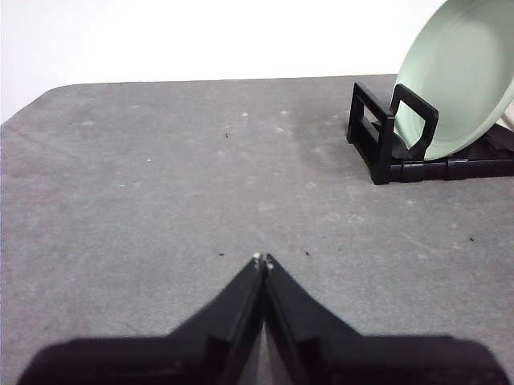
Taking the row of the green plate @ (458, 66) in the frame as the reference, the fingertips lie below it.
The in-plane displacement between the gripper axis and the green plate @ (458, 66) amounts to 22.5 centimetres to the right and 6.1 centimetres up.
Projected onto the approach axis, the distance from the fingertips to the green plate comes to 33.3 centimetres.
